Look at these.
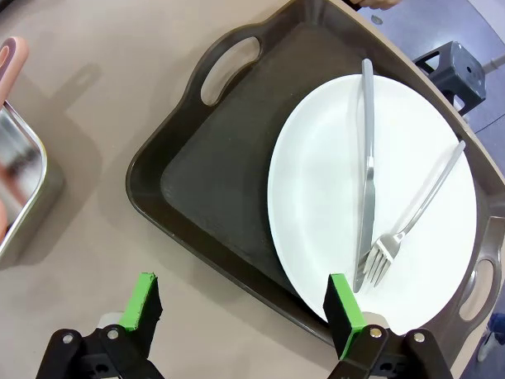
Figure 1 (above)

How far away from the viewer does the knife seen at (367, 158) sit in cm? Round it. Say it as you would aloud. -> Twenty-seven centimetres.
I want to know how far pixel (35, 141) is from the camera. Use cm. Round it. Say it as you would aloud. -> Seventeen centimetres.
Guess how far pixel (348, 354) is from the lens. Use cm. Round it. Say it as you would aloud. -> Eight centimetres.
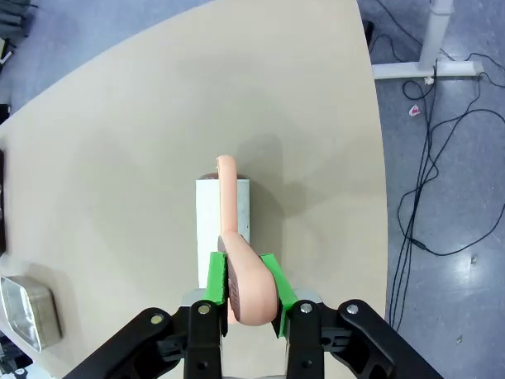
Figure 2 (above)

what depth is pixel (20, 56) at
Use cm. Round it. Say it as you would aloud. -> Two hundred forty-two centimetres.
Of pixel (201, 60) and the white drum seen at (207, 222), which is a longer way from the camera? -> Pixel (201, 60).
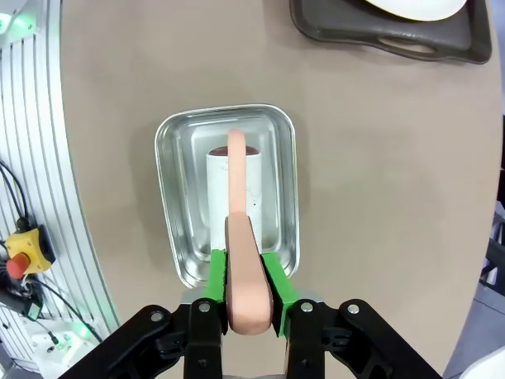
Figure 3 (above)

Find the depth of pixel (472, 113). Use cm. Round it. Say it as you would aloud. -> Thirty-three centimetres.
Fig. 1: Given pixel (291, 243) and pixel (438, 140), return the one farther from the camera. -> Pixel (438, 140).
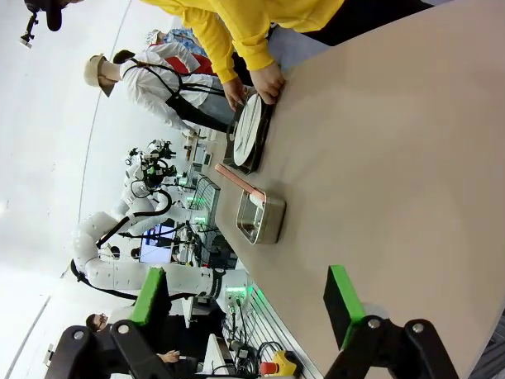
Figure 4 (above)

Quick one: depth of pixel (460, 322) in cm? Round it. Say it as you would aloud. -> Twenty-four centimetres.
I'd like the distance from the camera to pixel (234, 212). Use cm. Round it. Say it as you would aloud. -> One hundred six centimetres.
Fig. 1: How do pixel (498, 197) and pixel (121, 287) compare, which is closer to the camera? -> Pixel (121, 287).
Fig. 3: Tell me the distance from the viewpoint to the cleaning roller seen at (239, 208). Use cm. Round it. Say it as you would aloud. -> Eighteen centimetres.
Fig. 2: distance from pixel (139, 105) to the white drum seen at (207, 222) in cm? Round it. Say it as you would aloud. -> Twenty centimetres.
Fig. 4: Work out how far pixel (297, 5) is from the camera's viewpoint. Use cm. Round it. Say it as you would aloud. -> Sixty-eight centimetres.
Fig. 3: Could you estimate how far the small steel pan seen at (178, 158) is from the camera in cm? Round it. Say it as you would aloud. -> Thirty-one centimetres.
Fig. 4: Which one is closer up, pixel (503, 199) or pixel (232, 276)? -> Pixel (503, 199).
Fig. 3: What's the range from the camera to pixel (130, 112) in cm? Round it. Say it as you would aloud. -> Thirty centimetres.
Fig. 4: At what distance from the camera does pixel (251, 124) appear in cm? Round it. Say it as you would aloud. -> One hundred one centimetres.
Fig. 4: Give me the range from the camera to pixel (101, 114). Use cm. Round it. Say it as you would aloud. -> Four hundred eight centimetres.
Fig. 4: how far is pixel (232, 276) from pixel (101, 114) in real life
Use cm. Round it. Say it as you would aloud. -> Three hundred ninety-seven centimetres.
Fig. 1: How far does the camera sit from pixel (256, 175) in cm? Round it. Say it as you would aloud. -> Twenty-five centimetres.
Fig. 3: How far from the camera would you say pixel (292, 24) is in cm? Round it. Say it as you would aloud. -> Twenty-nine centimetres.
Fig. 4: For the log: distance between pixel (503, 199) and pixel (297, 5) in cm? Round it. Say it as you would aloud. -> Sixty-eight centimetres.
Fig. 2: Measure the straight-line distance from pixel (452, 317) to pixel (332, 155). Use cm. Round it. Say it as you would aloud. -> One hundred six centimetres.
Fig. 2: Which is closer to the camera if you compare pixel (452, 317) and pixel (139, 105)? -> Pixel (139, 105).
